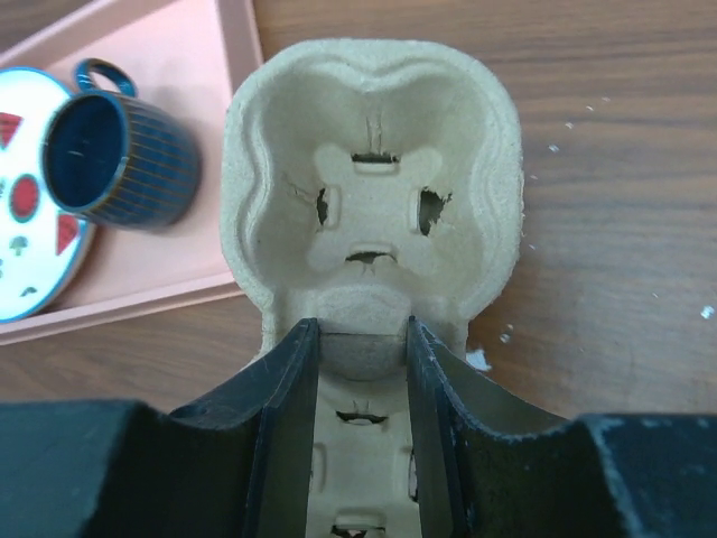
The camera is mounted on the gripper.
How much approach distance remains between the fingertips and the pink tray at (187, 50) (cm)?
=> approximately 25cm
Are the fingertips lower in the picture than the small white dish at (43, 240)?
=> yes
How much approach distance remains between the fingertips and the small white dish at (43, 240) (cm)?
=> approximately 16cm
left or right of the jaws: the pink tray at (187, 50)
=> left
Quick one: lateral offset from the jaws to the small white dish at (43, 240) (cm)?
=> left: 26cm
